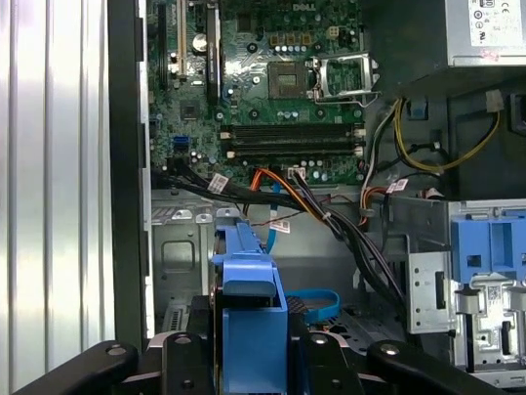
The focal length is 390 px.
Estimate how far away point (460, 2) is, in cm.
30.4
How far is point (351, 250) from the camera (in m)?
0.363
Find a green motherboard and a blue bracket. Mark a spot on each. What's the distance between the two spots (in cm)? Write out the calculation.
Green motherboard: pixel (263, 120), depth: about 43.5 cm
Blue bracket: pixel (253, 324), depth: about 12.2 cm
Difference in the image plane: about 10.7 cm
Depth difference = 43.5 - 12.2 = 31.3 cm
Total distance = sqrt(difference in the image plane^2 + depth difference^2) = sqrt(10.7^2 + 31.3^2) = 33.1 cm
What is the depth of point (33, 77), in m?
0.444
